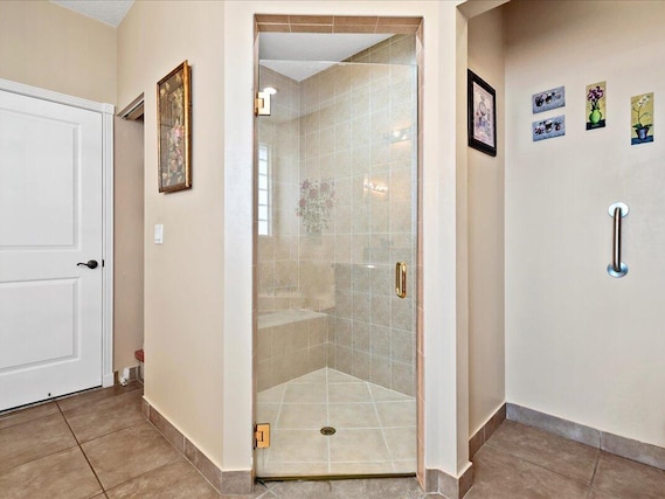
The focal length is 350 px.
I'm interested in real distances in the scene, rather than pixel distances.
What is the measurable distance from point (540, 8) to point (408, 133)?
1.26 meters

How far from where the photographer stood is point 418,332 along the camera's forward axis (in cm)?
163

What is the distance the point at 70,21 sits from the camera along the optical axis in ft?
8.01

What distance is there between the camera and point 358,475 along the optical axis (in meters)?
1.64

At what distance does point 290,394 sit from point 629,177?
2101 millimetres

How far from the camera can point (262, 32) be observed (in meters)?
1.61

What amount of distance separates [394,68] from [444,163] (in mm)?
639

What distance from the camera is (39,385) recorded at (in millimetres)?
2323

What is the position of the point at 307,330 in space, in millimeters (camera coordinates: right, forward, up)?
(-148, 2043, -478)

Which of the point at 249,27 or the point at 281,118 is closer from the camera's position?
the point at 249,27

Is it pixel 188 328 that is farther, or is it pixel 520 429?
pixel 520 429

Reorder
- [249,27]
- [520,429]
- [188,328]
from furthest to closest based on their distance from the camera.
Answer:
[520,429] > [188,328] > [249,27]

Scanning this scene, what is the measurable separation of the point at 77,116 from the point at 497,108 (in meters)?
2.87

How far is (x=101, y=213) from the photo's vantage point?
2579 mm

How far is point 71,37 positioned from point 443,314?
123 inches

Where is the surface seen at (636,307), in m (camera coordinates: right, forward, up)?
(1.55, 1.82, -0.30)

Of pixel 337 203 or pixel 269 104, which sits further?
pixel 337 203

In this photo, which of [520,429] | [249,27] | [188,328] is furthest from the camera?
[520,429]

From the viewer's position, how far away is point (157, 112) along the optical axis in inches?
80.5

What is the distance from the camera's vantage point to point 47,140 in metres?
2.34

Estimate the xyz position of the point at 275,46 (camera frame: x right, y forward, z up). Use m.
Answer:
(-0.34, 2.02, 1.20)

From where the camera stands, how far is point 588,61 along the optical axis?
1.94 meters

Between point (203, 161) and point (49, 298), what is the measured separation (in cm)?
170
